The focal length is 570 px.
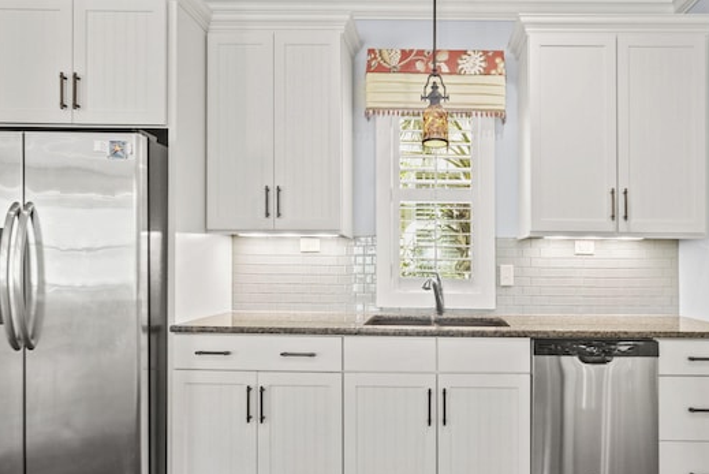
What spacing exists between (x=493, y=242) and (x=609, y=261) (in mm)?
683

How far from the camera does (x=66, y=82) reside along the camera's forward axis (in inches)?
108

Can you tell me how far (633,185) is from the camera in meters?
2.98

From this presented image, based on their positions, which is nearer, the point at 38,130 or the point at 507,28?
the point at 38,130

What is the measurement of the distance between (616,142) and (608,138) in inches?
1.9

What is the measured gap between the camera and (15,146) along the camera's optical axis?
247 cm

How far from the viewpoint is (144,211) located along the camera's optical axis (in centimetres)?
253

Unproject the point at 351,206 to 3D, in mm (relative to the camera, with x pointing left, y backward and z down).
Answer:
(16, -3377, -177)

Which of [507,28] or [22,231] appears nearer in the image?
[22,231]

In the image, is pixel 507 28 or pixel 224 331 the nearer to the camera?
pixel 224 331

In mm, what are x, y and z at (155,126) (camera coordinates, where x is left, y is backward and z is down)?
(959, -2753, -532)

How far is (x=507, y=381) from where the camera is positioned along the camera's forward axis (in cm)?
266

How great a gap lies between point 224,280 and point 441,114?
5.20 feet

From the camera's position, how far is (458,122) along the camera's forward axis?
133 inches

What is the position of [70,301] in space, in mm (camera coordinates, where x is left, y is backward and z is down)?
(1235, -2474, 279)

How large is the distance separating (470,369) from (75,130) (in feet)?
7.35

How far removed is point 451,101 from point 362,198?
77cm

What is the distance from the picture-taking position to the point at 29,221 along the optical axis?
244 centimetres

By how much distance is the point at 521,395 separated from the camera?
2651 millimetres

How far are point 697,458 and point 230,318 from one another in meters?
2.36

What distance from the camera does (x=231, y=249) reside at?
11.3ft
